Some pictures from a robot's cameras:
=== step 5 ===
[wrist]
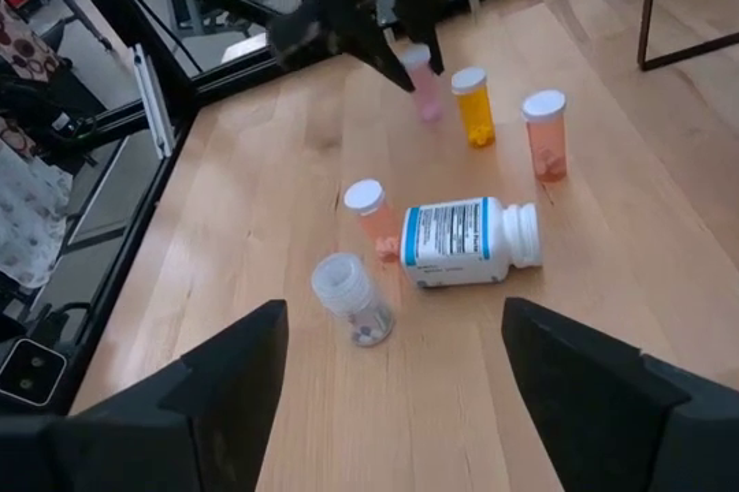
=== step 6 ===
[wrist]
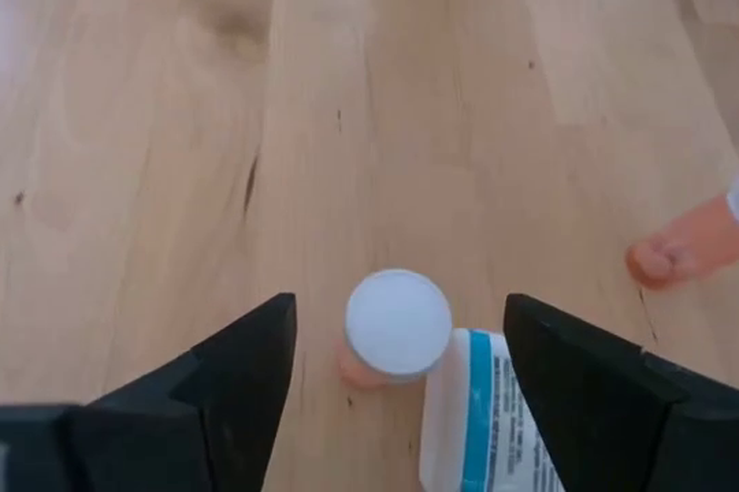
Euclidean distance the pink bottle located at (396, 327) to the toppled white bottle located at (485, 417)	4.1 cm
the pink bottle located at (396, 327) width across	2.4 cm
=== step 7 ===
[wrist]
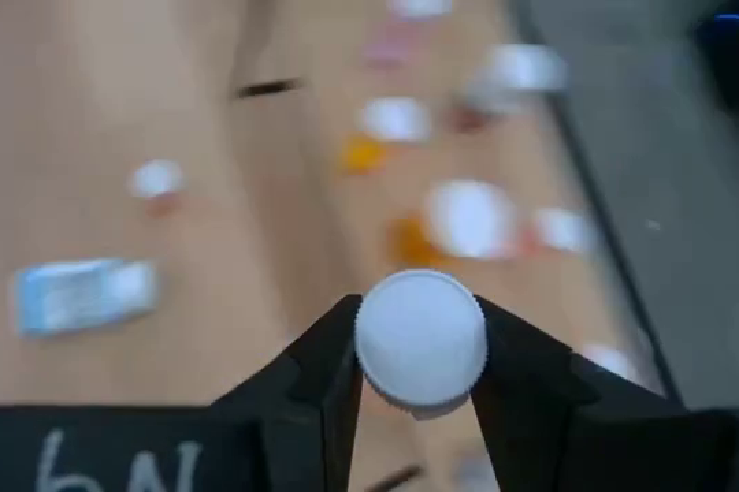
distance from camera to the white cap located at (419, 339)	8.8 cm
